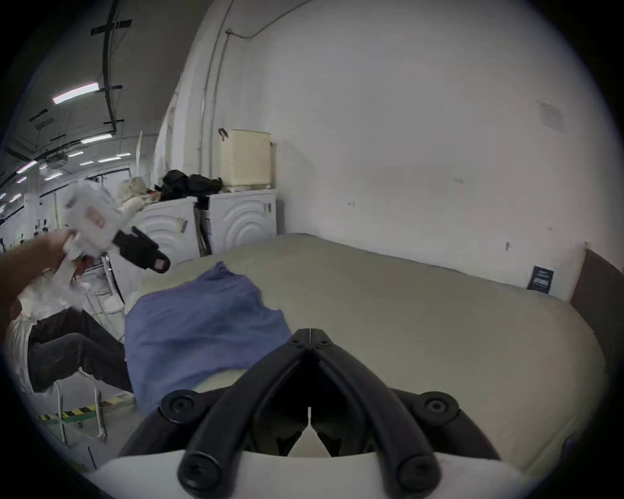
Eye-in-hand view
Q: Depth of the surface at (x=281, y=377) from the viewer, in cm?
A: Looks like 6.4 cm.
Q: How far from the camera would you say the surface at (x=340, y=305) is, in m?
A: It's 0.545 m away.
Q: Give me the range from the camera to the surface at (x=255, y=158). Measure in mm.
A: Estimated at 1312 mm.
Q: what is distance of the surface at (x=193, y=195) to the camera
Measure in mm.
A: It's 936 mm away.
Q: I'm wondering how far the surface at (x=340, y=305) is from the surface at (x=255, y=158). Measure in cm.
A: Around 129.6 cm, point to point.
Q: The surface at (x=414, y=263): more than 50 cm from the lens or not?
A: yes
